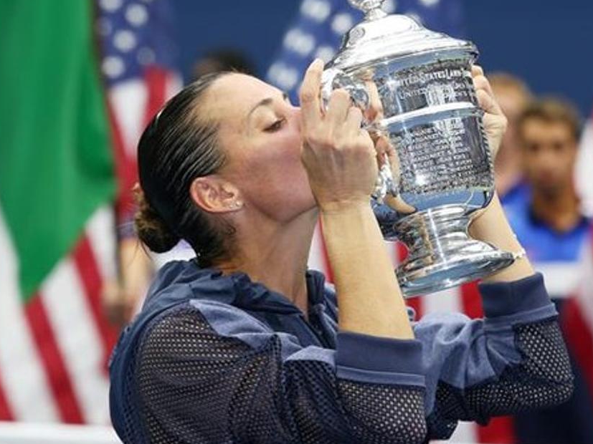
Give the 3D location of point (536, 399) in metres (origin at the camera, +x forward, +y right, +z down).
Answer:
(5.92, 0.36, 0.27)

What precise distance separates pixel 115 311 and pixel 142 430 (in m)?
5.99

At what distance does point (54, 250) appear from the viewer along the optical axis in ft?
36.4

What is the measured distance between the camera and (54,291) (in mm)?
11546

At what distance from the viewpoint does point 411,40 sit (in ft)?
18.4

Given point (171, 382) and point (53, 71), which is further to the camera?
point (53, 71)

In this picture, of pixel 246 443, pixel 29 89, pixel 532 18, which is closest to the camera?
pixel 246 443

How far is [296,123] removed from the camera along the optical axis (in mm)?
5494

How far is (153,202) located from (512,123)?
8.01m

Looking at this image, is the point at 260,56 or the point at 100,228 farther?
the point at 260,56

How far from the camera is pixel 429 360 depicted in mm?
5806

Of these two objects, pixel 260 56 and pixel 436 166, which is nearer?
pixel 436 166

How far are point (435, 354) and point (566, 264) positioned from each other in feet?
21.1

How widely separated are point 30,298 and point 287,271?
576 cm

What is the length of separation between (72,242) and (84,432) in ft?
8.39

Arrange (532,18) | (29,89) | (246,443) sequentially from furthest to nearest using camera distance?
(532,18)
(29,89)
(246,443)

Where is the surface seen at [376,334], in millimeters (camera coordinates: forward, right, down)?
(5172, 106, 149)

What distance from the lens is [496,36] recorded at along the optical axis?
18031mm

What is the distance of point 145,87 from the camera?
12.3m

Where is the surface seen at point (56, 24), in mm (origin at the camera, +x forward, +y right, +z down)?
(10890, -665, -547)

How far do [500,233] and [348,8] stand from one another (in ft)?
16.9

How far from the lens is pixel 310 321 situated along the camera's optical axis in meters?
5.71

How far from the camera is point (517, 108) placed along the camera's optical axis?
13.7m
